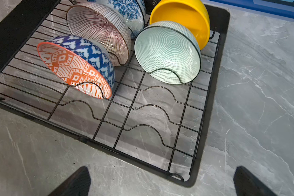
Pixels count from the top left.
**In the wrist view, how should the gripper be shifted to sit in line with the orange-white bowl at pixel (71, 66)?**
To face the orange-white bowl at pixel (71, 66) head-on, the hand should translate 16.7 cm left and 0.9 cm up.

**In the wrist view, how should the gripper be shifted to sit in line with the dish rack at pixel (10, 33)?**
To face the dish rack at pixel (10, 33) head-on, the hand should translate 31.0 cm left and 5.7 cm up.

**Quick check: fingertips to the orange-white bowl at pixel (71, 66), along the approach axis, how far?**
The orange-white bowl at pixel (71, 66) lies ahead of the gripper tips, along the gripper axis, by 19.4 cm.

